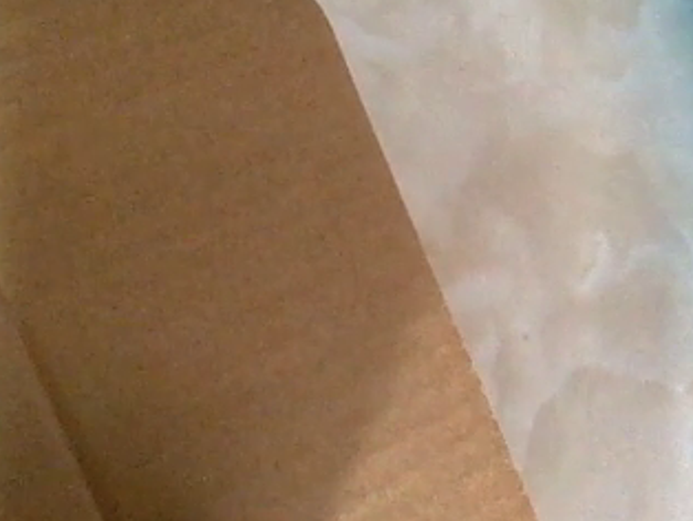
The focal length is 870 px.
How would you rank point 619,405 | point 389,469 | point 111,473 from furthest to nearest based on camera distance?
point 619,405 > point 389,469 > point 111,473

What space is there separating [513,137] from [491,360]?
3.7 cm

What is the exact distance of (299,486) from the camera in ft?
0.347

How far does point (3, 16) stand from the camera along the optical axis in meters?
0.095

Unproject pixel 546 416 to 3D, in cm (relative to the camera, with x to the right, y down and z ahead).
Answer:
(3.0, 2.4, 13.4)

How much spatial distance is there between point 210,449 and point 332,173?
0.041 metres

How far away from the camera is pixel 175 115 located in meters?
0.106

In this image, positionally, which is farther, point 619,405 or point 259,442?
point 619,405

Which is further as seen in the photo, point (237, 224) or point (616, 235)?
point (616, 235)

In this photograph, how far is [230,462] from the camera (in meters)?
0.101

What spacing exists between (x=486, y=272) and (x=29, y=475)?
0.242 ft

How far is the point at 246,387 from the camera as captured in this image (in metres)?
0.104

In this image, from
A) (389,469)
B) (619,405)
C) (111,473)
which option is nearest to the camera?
(111,473)

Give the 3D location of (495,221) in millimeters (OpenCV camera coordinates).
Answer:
(22, -6, 136)

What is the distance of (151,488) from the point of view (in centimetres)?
9.4

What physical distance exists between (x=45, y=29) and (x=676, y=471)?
0.396ft

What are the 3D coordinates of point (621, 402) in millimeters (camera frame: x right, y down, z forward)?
(44, 23, 145)

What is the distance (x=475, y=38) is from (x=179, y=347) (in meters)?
0.073

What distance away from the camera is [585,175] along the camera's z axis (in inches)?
5.95

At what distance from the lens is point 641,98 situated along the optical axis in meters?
0.165

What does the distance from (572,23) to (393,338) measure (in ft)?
0.235

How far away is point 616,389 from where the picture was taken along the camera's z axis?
0.476 feet

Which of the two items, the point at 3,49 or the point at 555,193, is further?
the point at 555,193
